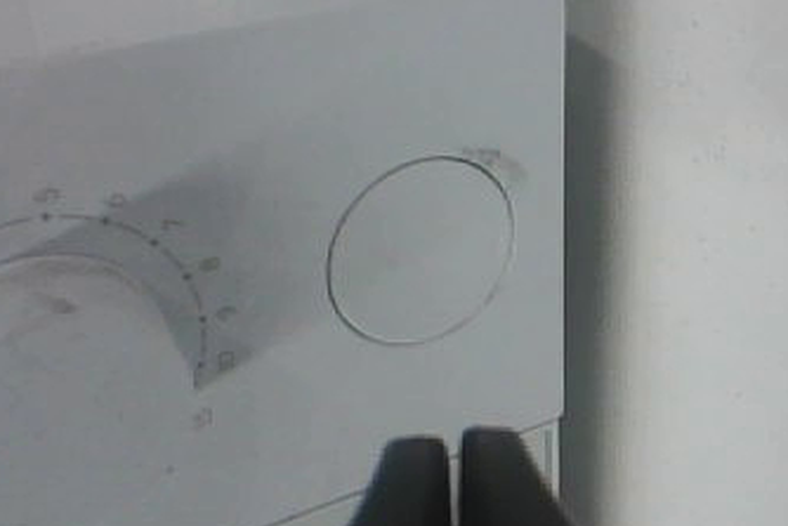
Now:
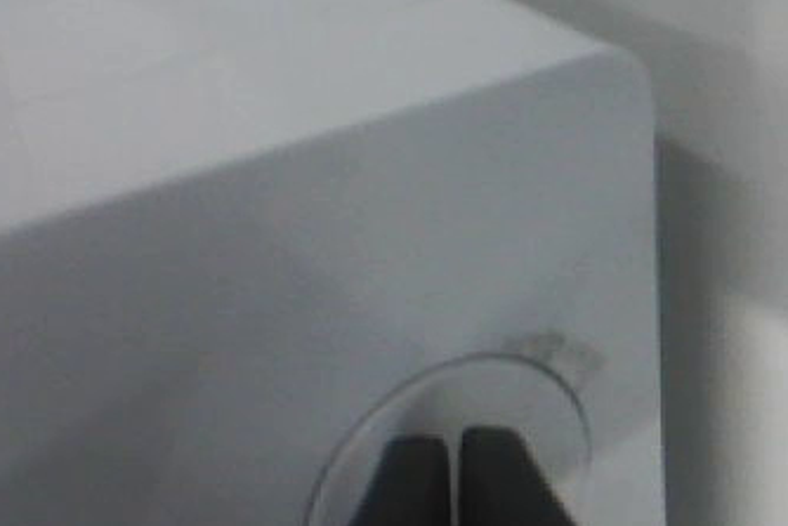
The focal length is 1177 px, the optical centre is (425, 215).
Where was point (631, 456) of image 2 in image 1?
[537, 243]
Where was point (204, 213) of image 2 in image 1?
[288, 42]
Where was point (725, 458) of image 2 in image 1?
[602, 262]
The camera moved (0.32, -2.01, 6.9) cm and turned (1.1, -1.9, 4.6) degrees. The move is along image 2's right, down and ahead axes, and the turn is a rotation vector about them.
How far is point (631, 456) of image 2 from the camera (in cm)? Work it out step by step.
Match in image 1: (537, 243)
Lens distortion: small
Without the rotation = (537, 243) rotated by (-1.1, 1.9, -4.6) degrees = (579, 255)
Parallax in y = 255 - 456 = -201 px
Pixels from centre = 255 - 215 = 40 px
Depth = (focal length * move down - pixels from centre * move ahead) / parallax = (1177 * (-2.01) - 40 * 6.9) / (-201) = (-2365.77 - 276) / (-201) = -2641.77 / (-201) = 13.1 cm
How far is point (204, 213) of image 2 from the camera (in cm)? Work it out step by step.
Match in image 1: (288, 42)
Lens distortion: small
Without the rotation = (288, 42) rotated by (-1.1, 1.9, -4.6) degrees = (315, 75)
Parallax in y = 75 - 213 = -138 px
Pixels from centre = 75 - 215 = -140 px
Depth = (focal length * move down - pixels from centre * move ahead) / parallax = (1177 * (-2.01) - (-140) * 6.9) / (-138) = (-2365.77 - (-966)) / (-138) = -1399.77 / (-138) = 10.1 cm
